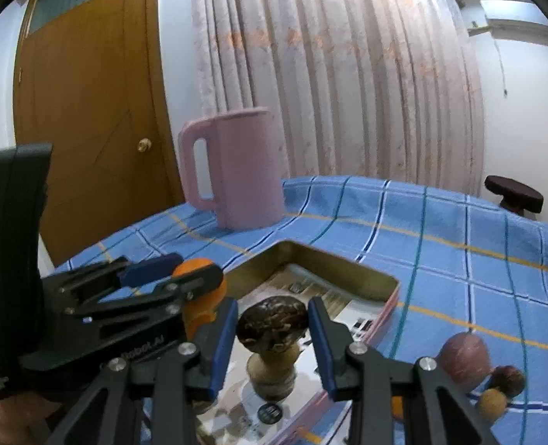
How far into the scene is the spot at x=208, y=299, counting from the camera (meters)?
~0.164 meters
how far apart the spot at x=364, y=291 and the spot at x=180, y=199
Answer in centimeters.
~101.9 centimeters
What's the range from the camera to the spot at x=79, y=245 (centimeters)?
~81.2 centimeters
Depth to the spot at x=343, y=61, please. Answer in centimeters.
~100.8 centimeters
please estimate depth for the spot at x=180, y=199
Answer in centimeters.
~106.8 centimeters
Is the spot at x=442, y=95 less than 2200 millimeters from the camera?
yes
